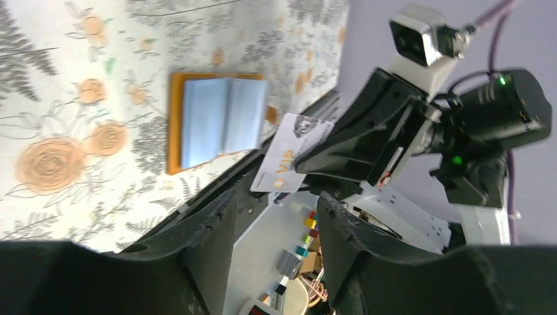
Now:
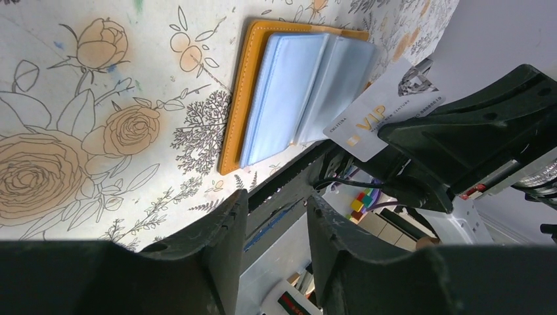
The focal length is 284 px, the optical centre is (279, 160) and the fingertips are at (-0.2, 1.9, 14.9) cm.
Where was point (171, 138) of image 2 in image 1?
[131, 146]
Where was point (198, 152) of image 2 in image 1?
[150, 157]
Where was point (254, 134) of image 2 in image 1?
[188, 145]
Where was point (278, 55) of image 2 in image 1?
[193, 92]
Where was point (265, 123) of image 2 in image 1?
[195, 137]
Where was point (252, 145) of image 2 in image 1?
[189, 155]
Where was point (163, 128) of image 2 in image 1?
[125, 139]
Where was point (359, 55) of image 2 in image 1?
[255, 89]
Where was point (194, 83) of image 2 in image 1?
[142, 111]
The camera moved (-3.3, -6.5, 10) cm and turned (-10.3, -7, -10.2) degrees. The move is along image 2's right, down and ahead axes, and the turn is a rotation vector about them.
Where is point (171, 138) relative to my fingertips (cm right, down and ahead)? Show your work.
Same point in image 1: (131, 146)
Lens distortion: small
With the camera's turn undone = (131, 146) rotated by (10.3, 7, 10.2) degrees = (178, 73)
Shift in y = 73 - 138 = -65 px
Pixels from centre = 73 - 160 = -87 px
Depth = (focal length * move down - pixels from centre * move ahead) / shift = (284 * (-6.5) - (-87) * 10) / (-65) = (-1846 - (-870)) / (-65) = -976 / (-65) = 15.0 cm
Right of the camera = (x - centre x) * depth / focal length = (171 - 279) * 15.0 / 284 = -5.7 cm
Down from the camera = (y - centre y) * depth / focal length = (138 - 160) * 15.0 / 284 = -1.2 cm
Offset = (right, down, depth) - fingertips = (-5.7, -1.2, 15.0) - (-0.2, 1.9, 14.9) = (-5.5, -3.1, 0.1) cm
Between the fingers? no
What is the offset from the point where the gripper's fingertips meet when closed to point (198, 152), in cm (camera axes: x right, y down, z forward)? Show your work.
Same point in image 1: (150, 157)
Lens distortion: small
With the camera's turn undone = (150, 157) rotated by (10.3, 7, 10.2) degrees = (194, 87)
Shift in y = 87 - 152 = -65 px
Pixels from centre = 87 - 160 = -73 px
Depth = (focal length * move down - pixels from centre * move ahead) / shift = (284 * (-6.5) - (-73) * 10) / (-65) = (-1846 - (-730)) / (-65) = -1116 / (-65) = 17.2 cm
Right of the camera = (x - centre x) * depth / focal length = (198 - 279) * 17.2 / 284 = -4.9 cm
Down from the camera = (y - centre y) * depth / focal length = (152 - 160) * 17.2 / 284 = -0.5 cm
Offset = (right, down, depth) - fingertips = (-4.9, -0.5, 17.2) - (-0.2, 1.9, 14.9) = (-4.7, -2.4, 2.3) cm
Between the fingers? no
